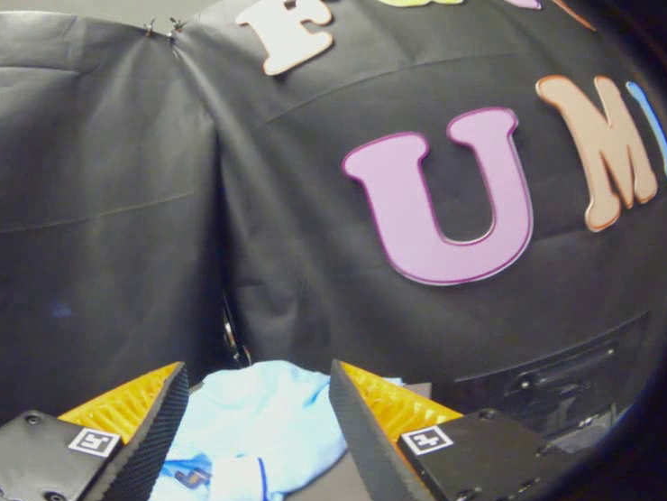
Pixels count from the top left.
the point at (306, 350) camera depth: 59.1cm
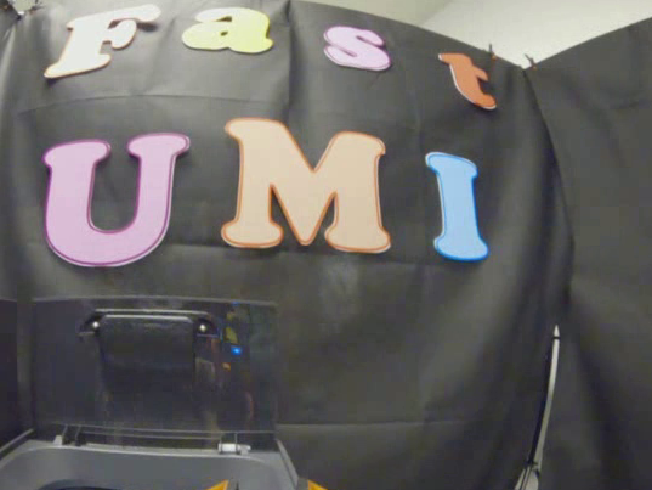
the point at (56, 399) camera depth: 40.1cm
